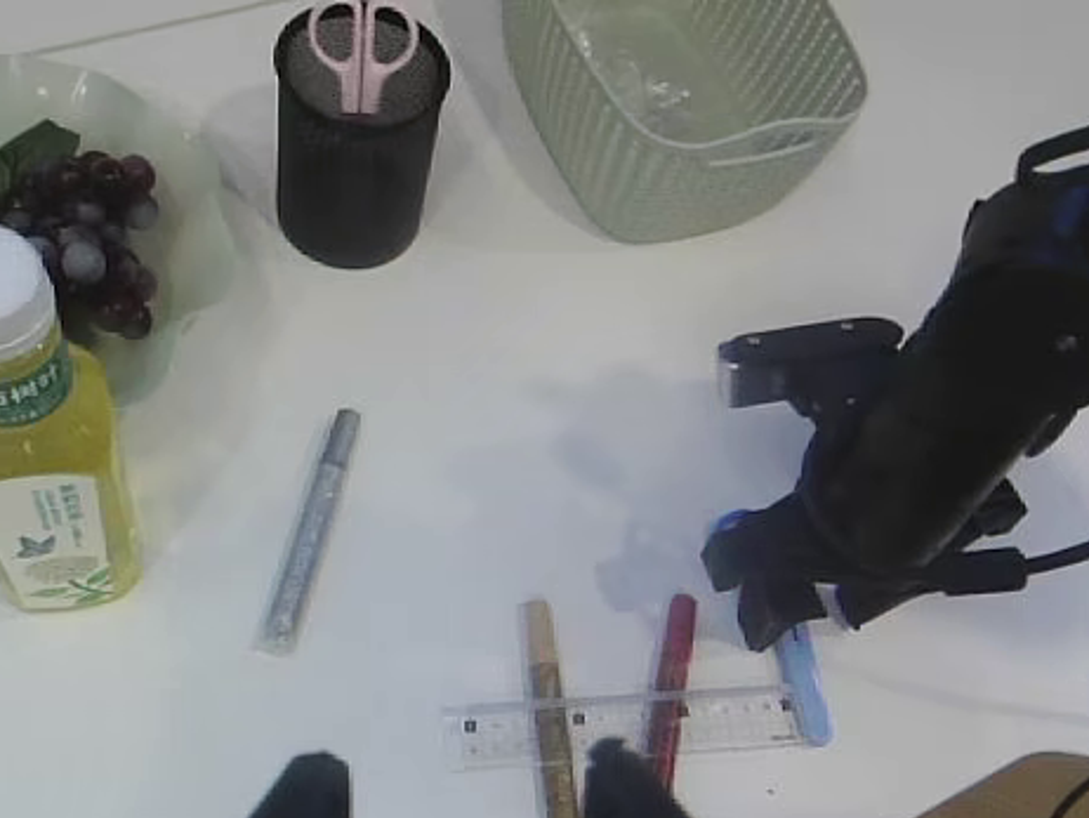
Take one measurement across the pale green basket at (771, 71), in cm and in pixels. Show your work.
True span ~ 17.1 cm
Opposite edges: (536, 121), (852, 121)
Apparent span = 852 - 536 = 316 px
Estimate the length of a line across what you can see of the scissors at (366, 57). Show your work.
True span ~ 4.5 cm
Opposite edges: (319, 57), (411, 57)
Apparent span = 411 - 319 = 92 px
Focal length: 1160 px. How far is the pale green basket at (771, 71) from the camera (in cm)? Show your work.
Distance = focal length * true span / apparent span = 1160 * 17.1 / 316 = 62.8 cm
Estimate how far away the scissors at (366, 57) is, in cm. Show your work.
Distance = focal length * true span / apparent span = 1160 * 4.5 / 92 = 56.7 cm
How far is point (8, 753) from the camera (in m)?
0.487
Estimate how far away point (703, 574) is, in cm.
57.5
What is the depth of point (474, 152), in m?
0.674
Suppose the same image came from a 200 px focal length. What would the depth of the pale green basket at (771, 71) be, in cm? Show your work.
Distance = focal length * true span / apparent span = 200 * 17.1 / 316 = 10.8 cm
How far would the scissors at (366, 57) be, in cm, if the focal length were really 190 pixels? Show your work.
Distance = focal length * true span / apparent span = 190 * 4.5 / 92 = 9.3 cm
